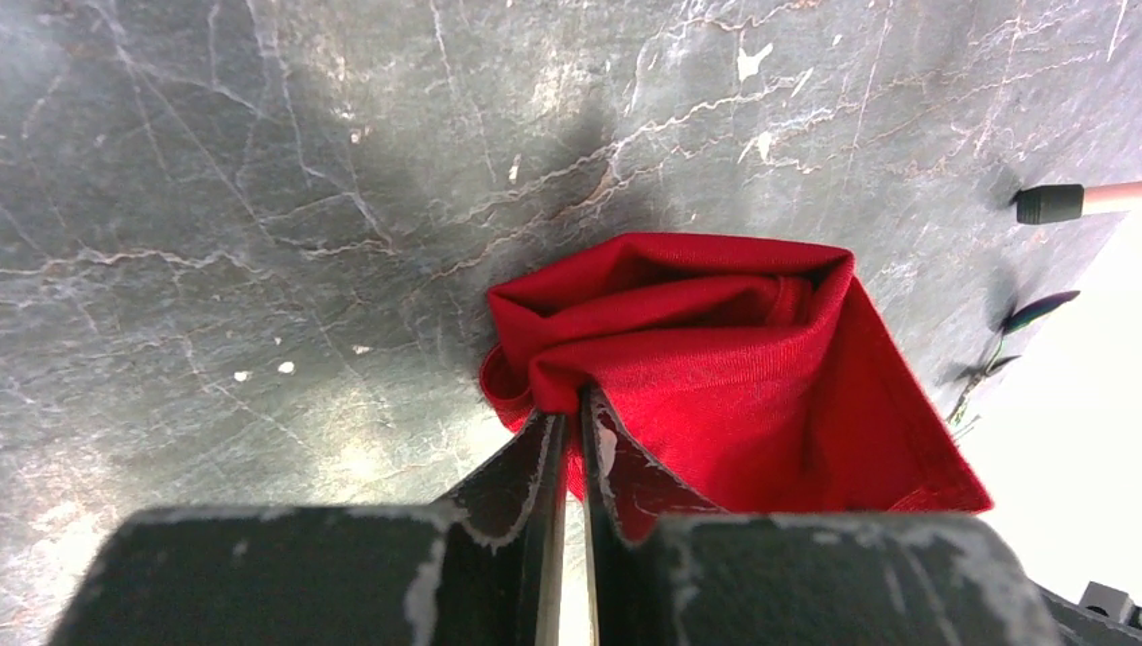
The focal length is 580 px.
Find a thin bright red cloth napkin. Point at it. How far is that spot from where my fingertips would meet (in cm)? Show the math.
Where the fingertips would meet: pixel (572, 397), depth ≈ 14.9 cm
Thin bright red cloth napkin: pixel (719, 329), depth ≈ 13.5 cm
Ahead = object depth − fingertip depth = 13.5 − 14.9 = -1.4 cm
Right of the fingertips ≈ 3.4 cm
Down from the fingertips ≈ -1.8 cm
Straight-line distance = √(ahead² + right² + down²) = √((-1.4)² + 3.4² + (-1.8)²) = 4.1 cm
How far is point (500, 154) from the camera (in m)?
0.108
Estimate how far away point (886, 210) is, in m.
0.218
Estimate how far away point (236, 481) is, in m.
0.113
